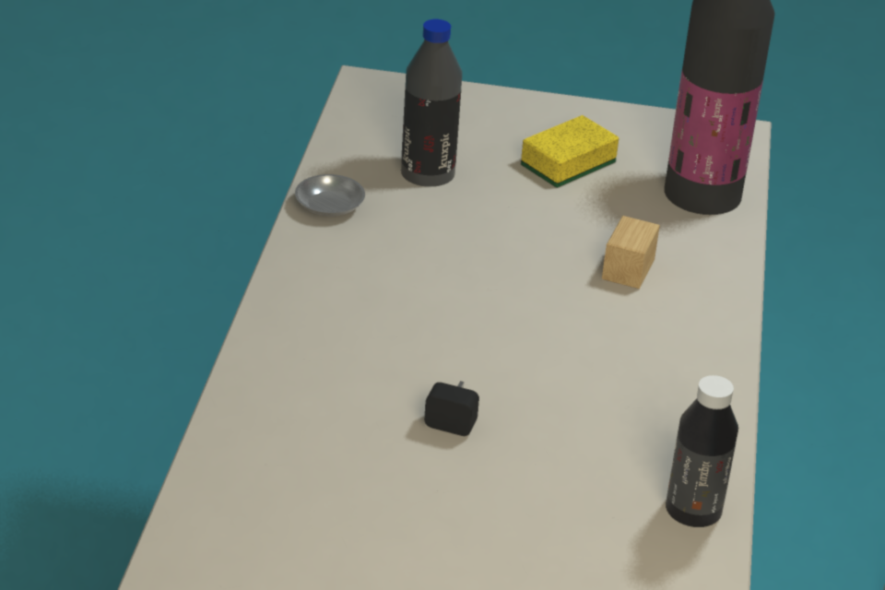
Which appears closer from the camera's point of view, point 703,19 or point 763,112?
point 703,19

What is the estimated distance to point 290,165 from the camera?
142.86 inches

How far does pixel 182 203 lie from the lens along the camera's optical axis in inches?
137.91

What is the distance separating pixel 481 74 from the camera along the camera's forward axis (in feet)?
12.978

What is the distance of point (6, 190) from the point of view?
11.495ft

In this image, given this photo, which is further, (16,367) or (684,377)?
(16,367)

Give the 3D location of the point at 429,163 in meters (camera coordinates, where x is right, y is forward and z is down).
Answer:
(-0.015, 2.107, -0.146)

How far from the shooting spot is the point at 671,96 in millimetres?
3927

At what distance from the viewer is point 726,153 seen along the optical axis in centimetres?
206.5

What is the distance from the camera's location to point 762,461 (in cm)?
300.7

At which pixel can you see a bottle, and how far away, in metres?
(703,455), 1.649 metres

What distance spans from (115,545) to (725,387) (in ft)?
4.511

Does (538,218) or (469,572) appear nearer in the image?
(469,572)

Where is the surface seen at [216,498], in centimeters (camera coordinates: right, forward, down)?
(-20.2, 169.3, 18.1)

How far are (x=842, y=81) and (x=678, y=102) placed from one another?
205.0 centimetres

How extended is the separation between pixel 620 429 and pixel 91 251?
5.777 ft

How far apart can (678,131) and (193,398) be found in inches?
48.10

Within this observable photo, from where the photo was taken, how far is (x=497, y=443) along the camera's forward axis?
5.825 feet

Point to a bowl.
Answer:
(329, 194)
